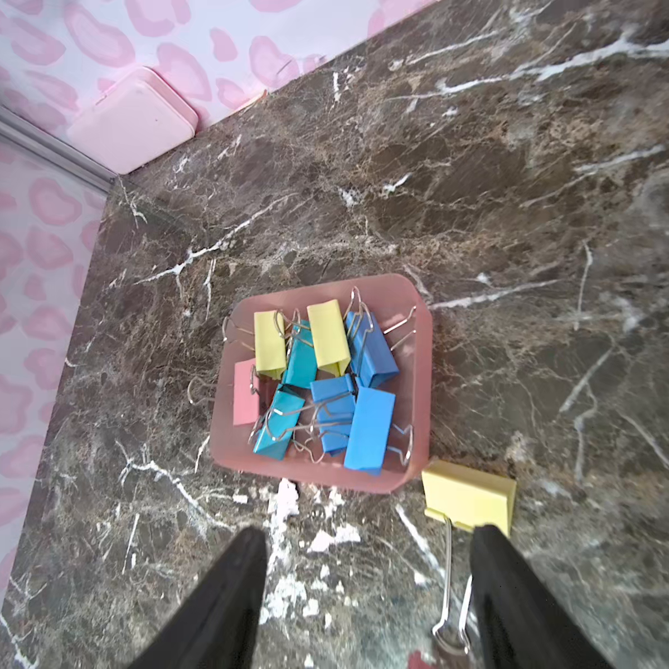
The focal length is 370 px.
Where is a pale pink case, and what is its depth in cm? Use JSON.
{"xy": [139, 121], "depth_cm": 51.5}
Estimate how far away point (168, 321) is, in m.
0.45
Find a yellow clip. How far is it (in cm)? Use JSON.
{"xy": [469, 495], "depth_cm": 21.5}
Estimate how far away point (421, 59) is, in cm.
34.5
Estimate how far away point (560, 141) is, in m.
0.26
